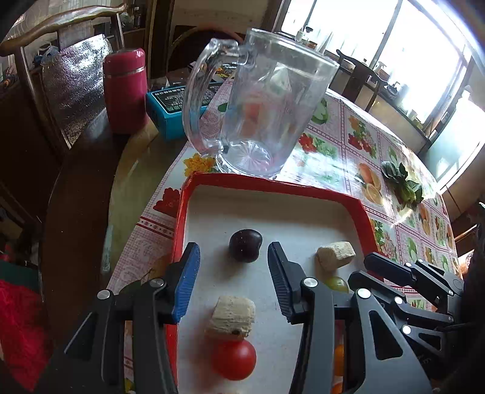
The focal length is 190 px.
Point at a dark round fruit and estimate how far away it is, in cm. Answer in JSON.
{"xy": [245, 244], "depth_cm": 14.2}
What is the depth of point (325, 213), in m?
0.196
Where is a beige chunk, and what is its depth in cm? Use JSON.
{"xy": [336, 255], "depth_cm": 14.7}
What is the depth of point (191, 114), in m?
0.126
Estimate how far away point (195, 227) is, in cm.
15.7
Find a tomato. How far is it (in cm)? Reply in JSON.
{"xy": [233, 357], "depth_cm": 8.8}
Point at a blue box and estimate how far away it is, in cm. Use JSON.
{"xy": [164, 104], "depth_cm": 20.6}
